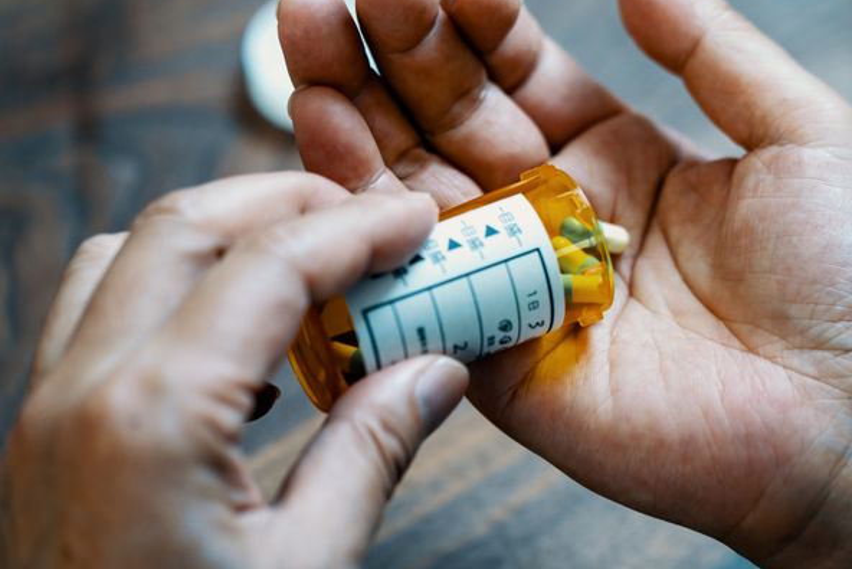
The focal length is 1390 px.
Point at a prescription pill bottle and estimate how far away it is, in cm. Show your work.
Location: (468, 288)
Endpoints: (292, 366), (600, 225)
Span in the image = sqrt((600 - 292)**2 + (366 - 225)**2) = 339 px
True span ~ 7.0 cm
Distance = focal length * true span / span in the image = 1390 * 7.0 / 339 = 28.7 cm
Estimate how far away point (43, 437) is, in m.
0.249
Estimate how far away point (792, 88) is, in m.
0.346
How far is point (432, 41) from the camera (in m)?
0.336
